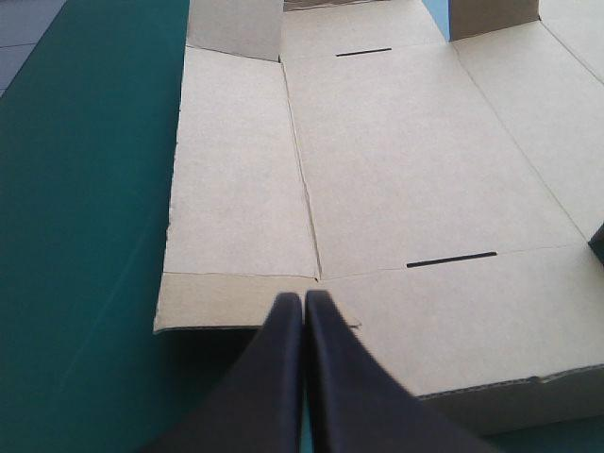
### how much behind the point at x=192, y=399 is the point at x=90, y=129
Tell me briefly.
The point at x=90, y=129 sits 176 mm further back.

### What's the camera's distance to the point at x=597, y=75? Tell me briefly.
Maybe 447 mm.

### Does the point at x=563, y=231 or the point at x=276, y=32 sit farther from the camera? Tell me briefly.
Looks like the point at x=276, y=32.

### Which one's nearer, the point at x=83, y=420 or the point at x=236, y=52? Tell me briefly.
Closer: the point at x=83, y=420

